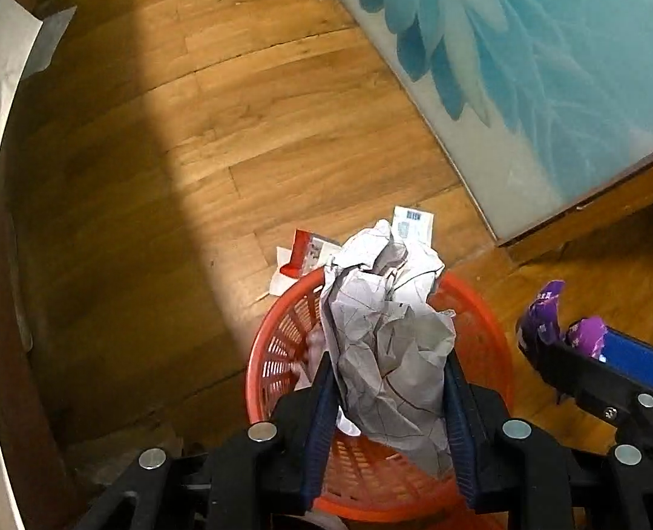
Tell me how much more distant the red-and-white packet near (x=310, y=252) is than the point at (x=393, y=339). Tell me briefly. by 502 mm
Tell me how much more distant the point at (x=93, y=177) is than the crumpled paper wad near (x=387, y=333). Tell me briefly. by 522 mm
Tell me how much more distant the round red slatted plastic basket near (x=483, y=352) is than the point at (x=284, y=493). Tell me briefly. by 311 mm
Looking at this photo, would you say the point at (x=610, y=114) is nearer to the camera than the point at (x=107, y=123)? Yep.
